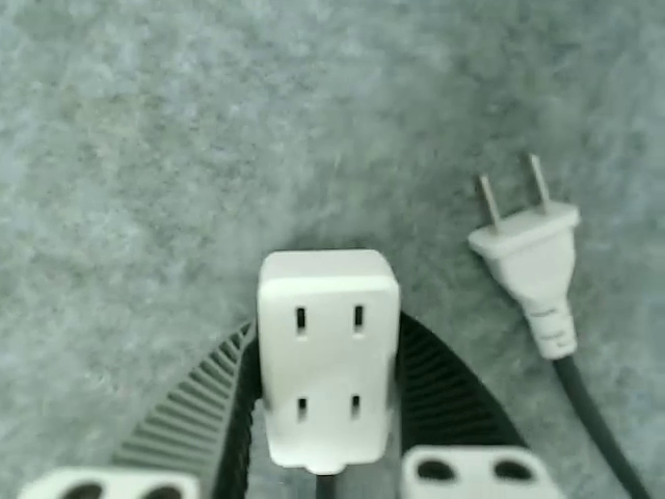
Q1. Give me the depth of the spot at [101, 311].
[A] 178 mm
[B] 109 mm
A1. [B] 109 mm

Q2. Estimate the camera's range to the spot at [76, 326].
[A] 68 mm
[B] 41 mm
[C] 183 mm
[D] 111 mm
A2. [D] 111 mm

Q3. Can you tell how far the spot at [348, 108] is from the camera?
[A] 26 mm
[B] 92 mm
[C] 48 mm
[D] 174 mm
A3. [B] 92 mm

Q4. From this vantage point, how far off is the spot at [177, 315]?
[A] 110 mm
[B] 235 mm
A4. [A] 110 mm

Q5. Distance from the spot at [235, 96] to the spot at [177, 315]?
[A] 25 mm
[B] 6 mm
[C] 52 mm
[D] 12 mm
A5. [C] 52 mm

